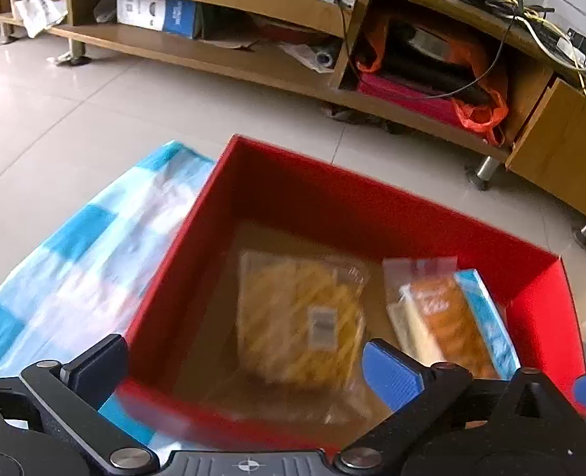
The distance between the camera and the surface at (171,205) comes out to 11.8 inches.
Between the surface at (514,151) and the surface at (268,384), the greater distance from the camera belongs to the surface at (514,151).
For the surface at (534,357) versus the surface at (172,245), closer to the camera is the surface at (172,245).
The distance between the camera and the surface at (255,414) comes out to 7.9 inches.
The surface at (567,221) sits 36.9 inches from the camera.
